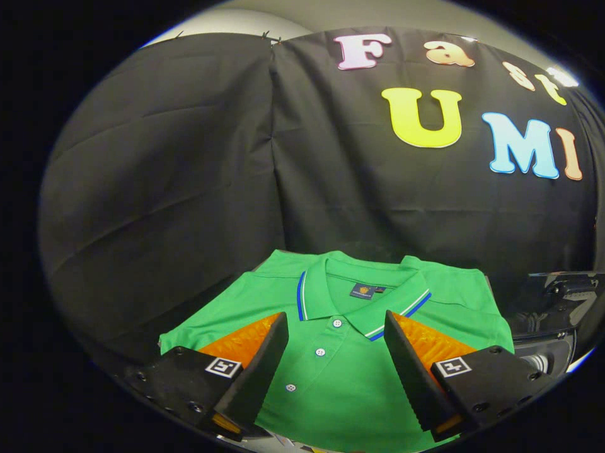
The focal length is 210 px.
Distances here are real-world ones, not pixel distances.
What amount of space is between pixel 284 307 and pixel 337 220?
677mm

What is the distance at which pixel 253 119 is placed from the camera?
709mm

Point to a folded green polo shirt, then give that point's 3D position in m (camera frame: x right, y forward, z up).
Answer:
(335, 377), at (0.020, 0.131, -0.150)

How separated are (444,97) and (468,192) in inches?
18.80

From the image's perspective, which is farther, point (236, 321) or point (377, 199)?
point (377, 199)

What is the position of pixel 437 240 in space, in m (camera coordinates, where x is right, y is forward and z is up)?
(0.546, 0.711, -0.060)

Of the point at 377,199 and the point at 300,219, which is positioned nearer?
the point at 377,199

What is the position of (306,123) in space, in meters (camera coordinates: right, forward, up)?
(-0.003, 0.748, 0.482)

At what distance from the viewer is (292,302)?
24.3cm

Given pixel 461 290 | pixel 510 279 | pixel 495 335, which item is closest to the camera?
pixel 495 335

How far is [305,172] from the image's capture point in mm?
816

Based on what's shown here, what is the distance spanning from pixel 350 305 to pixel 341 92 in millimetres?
879

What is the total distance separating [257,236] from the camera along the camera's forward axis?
0.807 m

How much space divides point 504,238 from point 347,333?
33.83 inches

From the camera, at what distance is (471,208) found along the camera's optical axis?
1.984ft

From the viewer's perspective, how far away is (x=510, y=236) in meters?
0.522

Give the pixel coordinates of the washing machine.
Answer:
(553,314)

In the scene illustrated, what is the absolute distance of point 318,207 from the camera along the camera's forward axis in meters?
0.859

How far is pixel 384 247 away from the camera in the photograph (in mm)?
842
